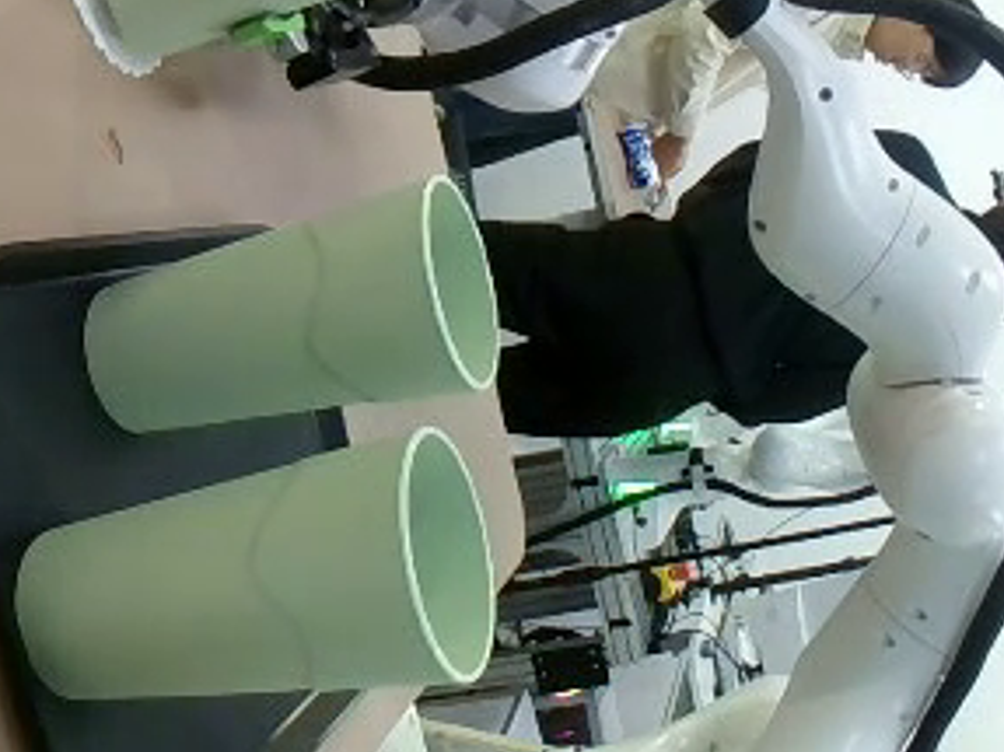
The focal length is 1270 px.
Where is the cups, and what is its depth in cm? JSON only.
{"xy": [274, 306], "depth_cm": 46.0}
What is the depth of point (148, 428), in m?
0.51
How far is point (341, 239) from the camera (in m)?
0.46
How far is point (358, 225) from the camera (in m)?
0.46
